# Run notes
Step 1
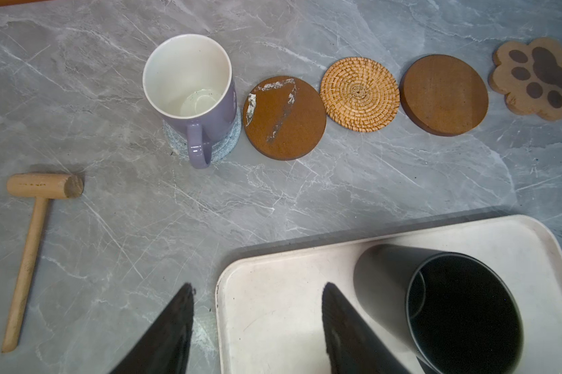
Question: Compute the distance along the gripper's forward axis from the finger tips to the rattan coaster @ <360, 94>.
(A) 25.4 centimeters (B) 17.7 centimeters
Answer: A

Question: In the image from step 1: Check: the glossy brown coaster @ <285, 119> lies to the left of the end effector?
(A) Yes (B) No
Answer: B

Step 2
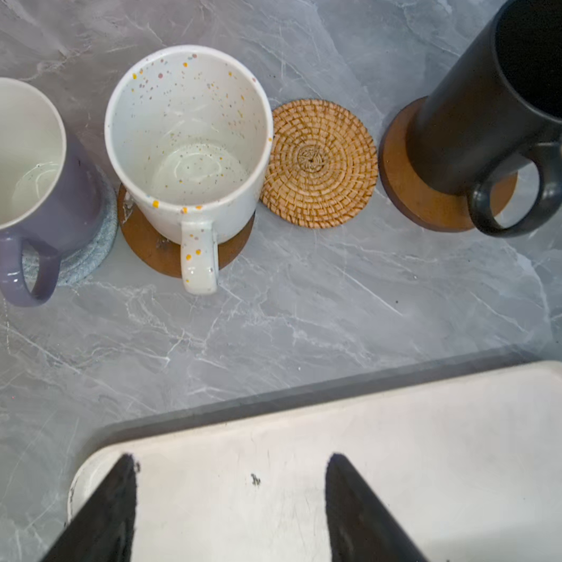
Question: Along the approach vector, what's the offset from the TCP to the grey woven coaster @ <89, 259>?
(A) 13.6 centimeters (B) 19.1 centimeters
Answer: B

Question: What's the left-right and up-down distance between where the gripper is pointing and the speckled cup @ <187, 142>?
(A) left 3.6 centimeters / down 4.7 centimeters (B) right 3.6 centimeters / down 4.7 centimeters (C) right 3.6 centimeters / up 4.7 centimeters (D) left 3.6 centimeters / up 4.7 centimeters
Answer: D

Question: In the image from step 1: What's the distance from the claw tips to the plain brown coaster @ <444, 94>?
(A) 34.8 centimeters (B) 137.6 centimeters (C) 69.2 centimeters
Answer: A

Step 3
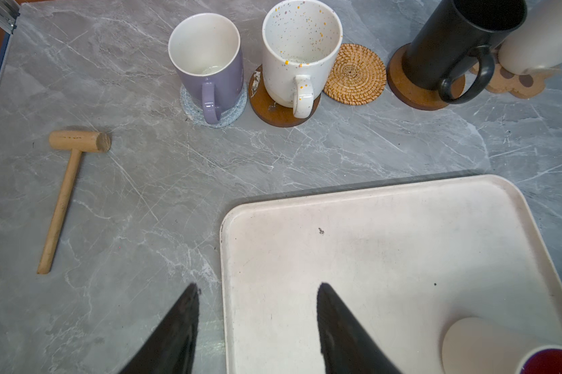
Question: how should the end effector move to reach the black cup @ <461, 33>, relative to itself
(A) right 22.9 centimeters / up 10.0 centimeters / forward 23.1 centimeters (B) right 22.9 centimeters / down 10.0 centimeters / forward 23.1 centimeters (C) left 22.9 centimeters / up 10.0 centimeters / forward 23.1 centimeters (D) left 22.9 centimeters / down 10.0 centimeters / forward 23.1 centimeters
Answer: A

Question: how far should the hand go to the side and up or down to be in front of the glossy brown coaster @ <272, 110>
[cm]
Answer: Right 1.8 centimeters / up 0.9 centimeters.

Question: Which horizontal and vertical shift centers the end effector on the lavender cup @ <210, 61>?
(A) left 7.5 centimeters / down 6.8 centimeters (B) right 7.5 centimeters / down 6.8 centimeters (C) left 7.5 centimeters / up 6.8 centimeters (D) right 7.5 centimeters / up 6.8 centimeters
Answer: C

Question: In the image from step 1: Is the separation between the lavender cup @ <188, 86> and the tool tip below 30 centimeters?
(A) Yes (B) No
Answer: A

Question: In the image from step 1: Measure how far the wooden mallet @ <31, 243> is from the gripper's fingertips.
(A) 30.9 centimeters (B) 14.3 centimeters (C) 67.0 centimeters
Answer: A

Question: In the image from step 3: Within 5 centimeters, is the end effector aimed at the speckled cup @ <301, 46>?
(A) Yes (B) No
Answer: B

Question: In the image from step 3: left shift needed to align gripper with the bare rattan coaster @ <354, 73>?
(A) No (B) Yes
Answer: A

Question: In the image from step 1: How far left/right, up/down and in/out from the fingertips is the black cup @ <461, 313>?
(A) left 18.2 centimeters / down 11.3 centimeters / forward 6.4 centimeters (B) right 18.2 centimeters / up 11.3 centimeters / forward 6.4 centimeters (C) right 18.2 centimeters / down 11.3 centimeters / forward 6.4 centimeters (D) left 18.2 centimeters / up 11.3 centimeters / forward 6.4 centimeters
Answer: C

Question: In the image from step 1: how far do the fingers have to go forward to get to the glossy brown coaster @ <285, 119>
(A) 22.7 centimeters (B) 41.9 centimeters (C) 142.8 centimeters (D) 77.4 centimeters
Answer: A

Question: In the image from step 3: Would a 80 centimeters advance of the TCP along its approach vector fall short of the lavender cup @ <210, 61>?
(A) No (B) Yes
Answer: A

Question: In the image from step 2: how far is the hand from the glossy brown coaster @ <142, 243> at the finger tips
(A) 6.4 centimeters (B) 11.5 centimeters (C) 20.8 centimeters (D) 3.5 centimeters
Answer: C

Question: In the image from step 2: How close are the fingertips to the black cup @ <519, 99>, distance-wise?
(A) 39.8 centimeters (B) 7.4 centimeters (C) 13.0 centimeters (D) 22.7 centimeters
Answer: D

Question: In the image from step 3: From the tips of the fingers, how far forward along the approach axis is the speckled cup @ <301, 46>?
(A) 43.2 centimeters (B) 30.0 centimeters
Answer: B

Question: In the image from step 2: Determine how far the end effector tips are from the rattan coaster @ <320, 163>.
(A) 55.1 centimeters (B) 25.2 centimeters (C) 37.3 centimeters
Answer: B

